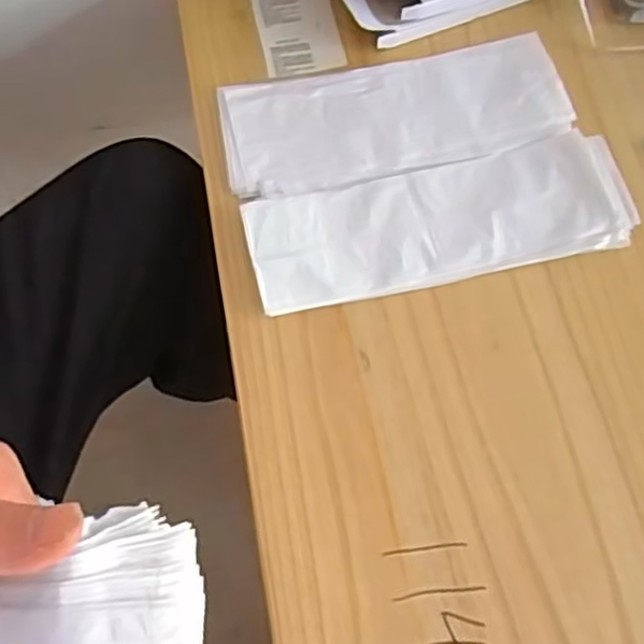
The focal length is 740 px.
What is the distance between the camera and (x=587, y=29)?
1.771 feet

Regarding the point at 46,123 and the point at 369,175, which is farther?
the point at 46,123

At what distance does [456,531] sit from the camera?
44.2cm

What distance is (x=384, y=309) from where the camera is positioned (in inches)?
18.84

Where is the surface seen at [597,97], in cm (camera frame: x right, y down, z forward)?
(20.6, -16.9, 53.6)

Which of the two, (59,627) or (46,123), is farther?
(46,123)

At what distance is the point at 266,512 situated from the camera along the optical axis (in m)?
0.45

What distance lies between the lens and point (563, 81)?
535 millimetres

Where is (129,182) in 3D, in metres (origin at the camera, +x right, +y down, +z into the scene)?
(-0.135, -0.099, 0.514)

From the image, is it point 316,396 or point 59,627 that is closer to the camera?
point 59,627

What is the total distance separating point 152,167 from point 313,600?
0.986ft

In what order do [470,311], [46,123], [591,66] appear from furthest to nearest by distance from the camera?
[46,123] > [591,66] > [470,311]

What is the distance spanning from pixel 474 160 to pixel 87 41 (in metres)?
0.36

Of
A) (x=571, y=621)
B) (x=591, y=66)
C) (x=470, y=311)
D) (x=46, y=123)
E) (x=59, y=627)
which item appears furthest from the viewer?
(x=46, y=123)

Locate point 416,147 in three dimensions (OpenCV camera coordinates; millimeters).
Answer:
(67, -124, 511)

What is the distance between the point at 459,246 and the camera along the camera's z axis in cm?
48.8

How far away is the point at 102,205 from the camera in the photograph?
505 mm

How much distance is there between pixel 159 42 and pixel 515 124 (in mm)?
323

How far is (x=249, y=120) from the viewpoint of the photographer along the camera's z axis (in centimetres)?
51.1

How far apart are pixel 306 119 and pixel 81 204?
16.8cm

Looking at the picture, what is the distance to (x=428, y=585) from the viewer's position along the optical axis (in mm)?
433

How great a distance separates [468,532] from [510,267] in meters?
0.17

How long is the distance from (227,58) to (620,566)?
1.364ft
